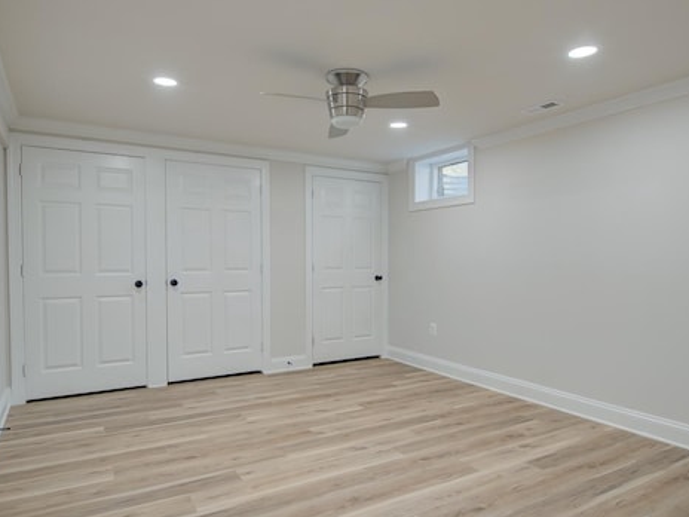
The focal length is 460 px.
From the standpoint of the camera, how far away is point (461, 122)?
3.85 meters

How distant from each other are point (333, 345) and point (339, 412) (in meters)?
1.69

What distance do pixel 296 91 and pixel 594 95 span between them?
2058mm

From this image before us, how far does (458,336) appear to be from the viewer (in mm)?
4645

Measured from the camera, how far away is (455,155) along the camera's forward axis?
479 centimetres

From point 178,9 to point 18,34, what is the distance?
0.92 m

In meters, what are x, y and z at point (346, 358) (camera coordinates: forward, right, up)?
(5.39, 0.02, -1.17)

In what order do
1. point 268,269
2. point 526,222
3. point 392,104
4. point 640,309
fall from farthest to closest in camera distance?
1. point 268,269
2. point 526,222
3. point 640,309
4. point 392,104

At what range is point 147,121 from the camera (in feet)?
12.6

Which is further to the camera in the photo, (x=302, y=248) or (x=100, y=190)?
(x=302, y=248)

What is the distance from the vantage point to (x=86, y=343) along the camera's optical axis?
4.04 m

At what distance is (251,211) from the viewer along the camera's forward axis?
477 cm

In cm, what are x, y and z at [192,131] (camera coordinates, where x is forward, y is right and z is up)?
(416, -137, 114)

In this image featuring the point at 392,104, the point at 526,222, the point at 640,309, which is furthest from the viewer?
the point at 526,222

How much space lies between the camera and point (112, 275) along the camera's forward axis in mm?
4122

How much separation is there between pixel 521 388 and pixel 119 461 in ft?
10.2

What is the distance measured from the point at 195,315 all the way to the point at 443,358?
8.36 feet

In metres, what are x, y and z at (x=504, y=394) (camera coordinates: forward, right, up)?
(4.09, 1.41, -1.20)

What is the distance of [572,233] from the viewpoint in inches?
143

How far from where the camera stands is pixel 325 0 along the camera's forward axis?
2017 mm

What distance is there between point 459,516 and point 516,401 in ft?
6.43

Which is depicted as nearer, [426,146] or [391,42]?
[391,42]

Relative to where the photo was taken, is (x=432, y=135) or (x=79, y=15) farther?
(x=432, y=135)
